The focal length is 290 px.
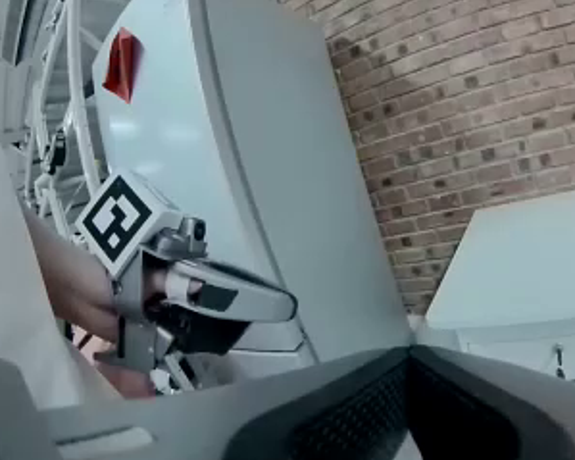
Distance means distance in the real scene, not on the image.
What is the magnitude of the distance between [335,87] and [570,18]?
764mm

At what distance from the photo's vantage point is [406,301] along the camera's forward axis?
107.5 centimetres

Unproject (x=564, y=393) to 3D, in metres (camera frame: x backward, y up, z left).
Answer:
(-0.050, -0.049, -0.069)

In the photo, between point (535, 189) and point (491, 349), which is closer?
point (491, 349)

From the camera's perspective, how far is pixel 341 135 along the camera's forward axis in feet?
2.910

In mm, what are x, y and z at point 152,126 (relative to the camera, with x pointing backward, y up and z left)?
(-617, 204, 289)

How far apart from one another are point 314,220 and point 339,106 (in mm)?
424

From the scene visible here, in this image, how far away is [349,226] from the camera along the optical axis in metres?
0.835

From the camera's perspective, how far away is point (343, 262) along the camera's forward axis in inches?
30.81

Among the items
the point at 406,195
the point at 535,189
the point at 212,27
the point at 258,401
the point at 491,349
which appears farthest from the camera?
the point at 406,195

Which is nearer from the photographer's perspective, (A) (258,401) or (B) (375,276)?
(A) (258,401)

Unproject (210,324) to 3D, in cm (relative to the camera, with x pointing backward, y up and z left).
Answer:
(-29.5, -8.9, 7.6)

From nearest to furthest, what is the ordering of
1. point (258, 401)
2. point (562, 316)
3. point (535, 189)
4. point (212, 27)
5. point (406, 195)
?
point (258, 401) → point (562, 316) → point (212, 27) → point (535, 189) → point (406, 195)

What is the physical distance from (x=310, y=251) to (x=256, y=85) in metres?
0.391

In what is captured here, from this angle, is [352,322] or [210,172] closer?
[210,172]

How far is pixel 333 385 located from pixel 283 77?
0.760m

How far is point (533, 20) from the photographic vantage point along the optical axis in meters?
0.488

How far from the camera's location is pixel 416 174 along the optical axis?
882 mm

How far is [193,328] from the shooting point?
0.972ft

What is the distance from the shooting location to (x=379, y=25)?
0.805 meters

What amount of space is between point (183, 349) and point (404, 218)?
2.790 ft

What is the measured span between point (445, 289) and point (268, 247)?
34.1cm

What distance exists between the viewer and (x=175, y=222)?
0.281m
